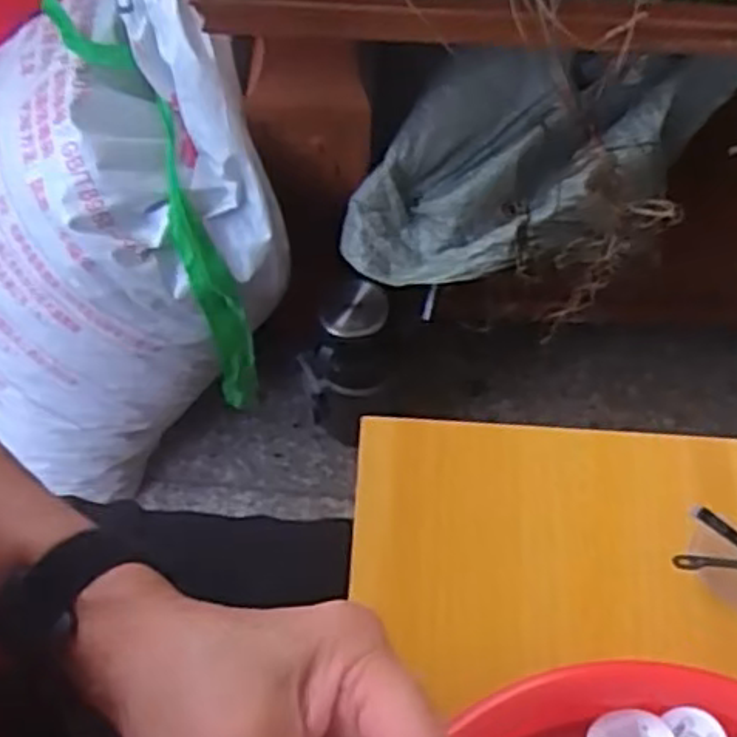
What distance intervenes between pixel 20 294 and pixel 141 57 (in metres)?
0.209

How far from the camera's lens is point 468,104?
0.655 metres

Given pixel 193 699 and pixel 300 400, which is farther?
pixel 300 400

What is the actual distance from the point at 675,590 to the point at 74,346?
0.523 metres

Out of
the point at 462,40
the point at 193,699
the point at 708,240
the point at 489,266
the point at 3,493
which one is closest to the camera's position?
the point at 193,699

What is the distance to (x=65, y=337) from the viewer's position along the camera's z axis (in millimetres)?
728

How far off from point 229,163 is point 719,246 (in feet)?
1.349

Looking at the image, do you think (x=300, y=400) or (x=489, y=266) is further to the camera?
(x=300, y=400)

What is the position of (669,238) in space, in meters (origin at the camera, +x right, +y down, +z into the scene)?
(0.255, -0.109, 0.748)

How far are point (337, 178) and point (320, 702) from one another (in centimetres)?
49.1

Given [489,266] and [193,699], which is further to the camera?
[489,266]

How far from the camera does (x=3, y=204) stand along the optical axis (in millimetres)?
687

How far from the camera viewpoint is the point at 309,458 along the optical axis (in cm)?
93.4

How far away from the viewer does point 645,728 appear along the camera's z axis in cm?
34.7

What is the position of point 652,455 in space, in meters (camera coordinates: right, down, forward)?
(0.131, 0.040, 0.406)

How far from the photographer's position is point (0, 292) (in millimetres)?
722

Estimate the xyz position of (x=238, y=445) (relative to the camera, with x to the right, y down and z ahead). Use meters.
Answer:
(-0.135, 0.081, 0.941)

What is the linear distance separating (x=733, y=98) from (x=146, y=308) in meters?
0.455

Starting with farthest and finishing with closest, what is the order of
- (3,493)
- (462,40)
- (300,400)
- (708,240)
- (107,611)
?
1. (300,400)
2. (708,240)
3. (462,40)
4. (3,493)
5. (107,611)

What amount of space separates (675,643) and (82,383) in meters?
0.548

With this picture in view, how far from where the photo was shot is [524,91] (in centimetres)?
63.9

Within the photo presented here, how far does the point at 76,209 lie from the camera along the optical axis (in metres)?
0.641

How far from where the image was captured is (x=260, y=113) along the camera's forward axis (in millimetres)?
643
